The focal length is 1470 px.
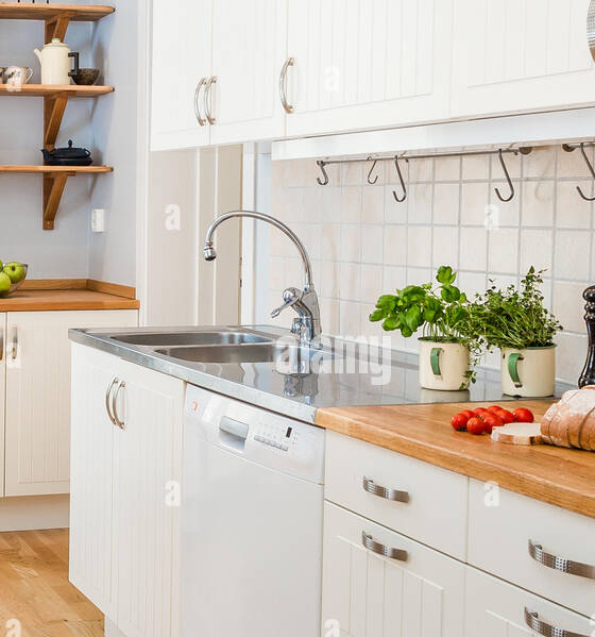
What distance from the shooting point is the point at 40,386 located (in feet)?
18.4

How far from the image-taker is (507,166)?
3122 millimetres

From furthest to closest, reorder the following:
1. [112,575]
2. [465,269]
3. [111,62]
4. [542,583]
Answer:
[111,62] > [112,575] > [465,269] > [542,583]

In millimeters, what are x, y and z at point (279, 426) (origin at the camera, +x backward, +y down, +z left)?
(-2797, 206, 33)

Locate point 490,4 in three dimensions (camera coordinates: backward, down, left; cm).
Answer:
(-255, -54, -33)

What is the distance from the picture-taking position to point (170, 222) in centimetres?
558

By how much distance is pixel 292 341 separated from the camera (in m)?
3.49

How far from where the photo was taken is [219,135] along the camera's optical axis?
3786 mm

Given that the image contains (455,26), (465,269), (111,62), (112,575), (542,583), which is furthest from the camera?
(111,62)

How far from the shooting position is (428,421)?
8.16 ft

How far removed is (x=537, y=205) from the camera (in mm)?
3029

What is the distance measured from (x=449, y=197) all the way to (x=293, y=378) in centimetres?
57

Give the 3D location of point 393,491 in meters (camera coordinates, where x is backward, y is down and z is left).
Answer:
(-2.37, 0.28, -0.16)

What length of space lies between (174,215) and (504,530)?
3674mm

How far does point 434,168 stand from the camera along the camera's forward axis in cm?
343

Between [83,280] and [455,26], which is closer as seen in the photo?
[455,26]

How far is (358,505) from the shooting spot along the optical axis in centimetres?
250

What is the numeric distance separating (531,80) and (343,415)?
642 mm

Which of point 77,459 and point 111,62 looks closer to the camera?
point 77,459

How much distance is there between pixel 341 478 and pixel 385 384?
1.81 feet

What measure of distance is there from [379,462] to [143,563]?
140 centimetres

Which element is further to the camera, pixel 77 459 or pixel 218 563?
pixel 77 459

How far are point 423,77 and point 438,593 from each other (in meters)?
1.04
